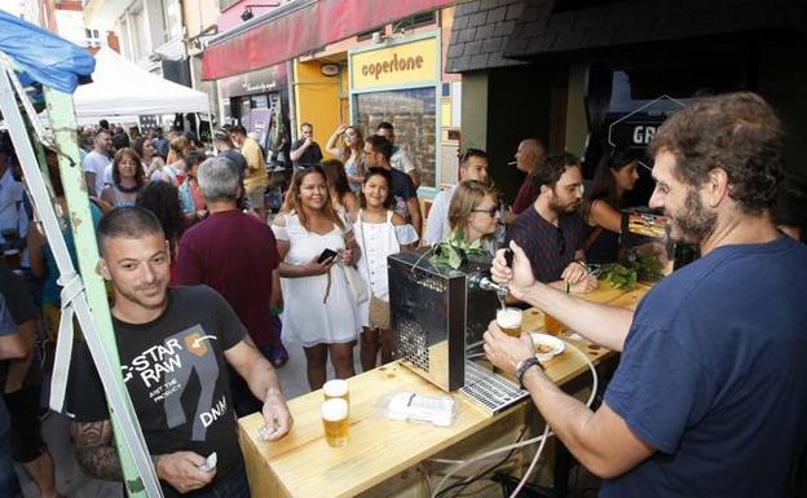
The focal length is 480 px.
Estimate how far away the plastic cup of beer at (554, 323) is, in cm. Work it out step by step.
Endpoints: (544, 315), (567, 331)
True size ≈ 13.6 cm
Size in the image = √((567 - 544)² + (331 - 315)²) = 28 px
Depth = focal length · true size / size in the image = 480 · 13.6 / 28 = 233.1 cm
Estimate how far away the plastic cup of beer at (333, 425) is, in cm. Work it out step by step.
Endpoints: (335, 397), (335, 446)
True size ≈ 15.8 cm
Size in the image = 446 - 397 = 49 px
Depth = focal length · true size / size in the image = 480 · 15.8 / 49 = 154.8 cm
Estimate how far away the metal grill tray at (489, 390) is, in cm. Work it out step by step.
Endpoints: (465, 362), (526, 397)
True size ≈ 26.7 cm
Size in the image = √((526 - 465)² + (397 - 362)²) = 70 px
Depth = focal length · true size / size in the image = 480 · 26.7 / 70 = 183.1 cm
